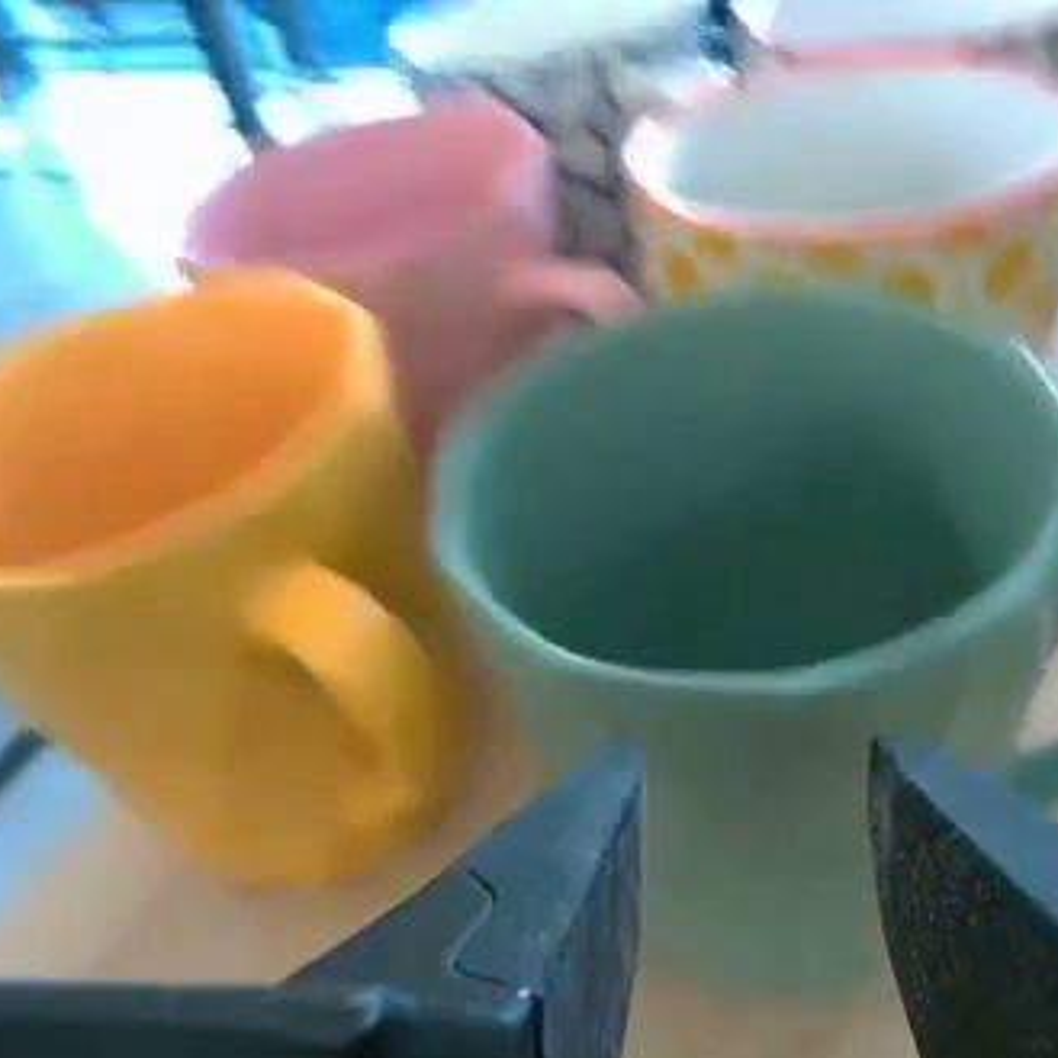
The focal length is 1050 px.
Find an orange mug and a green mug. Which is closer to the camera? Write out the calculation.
Orange mug: pixel (136, 548), depth ~ 14.3 cm
Green mug: pixel (744, 548), depth ~ 18.4 cm
Compare the depths: 14.3 < 18.4
Closer to the camera: orange mug
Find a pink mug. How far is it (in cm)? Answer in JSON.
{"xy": [393, 194], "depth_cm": 25.1}
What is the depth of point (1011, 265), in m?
0.174
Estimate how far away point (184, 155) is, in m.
3.425
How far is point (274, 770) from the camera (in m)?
0.182
